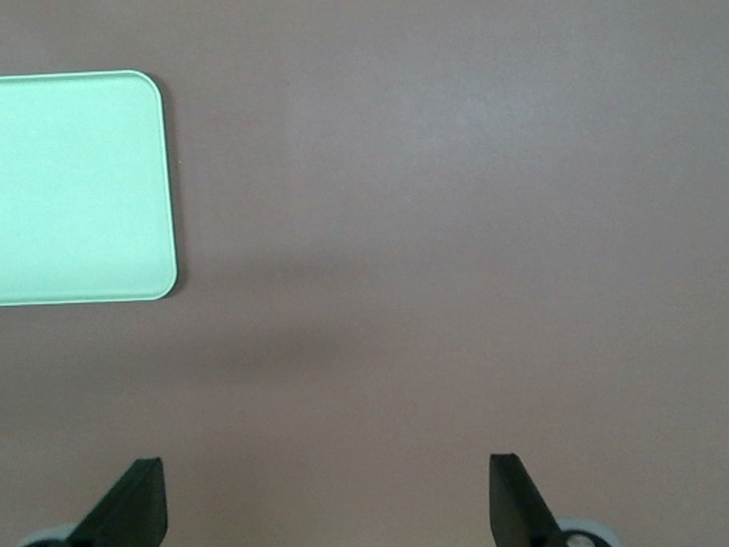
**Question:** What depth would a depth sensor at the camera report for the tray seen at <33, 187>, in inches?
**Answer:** 25.5 inches

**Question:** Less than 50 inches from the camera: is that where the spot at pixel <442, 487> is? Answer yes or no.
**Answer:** yes

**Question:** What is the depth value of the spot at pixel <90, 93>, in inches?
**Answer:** 24.7 inches

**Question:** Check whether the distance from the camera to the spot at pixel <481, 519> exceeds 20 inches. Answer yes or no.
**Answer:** yes

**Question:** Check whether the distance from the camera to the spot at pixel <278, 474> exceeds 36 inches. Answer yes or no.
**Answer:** no

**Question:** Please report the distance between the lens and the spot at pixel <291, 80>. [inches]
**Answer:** 24.5 inches

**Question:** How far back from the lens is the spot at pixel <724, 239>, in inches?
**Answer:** 25.3 inches

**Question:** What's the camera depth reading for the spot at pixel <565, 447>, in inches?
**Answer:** 27.3 inches

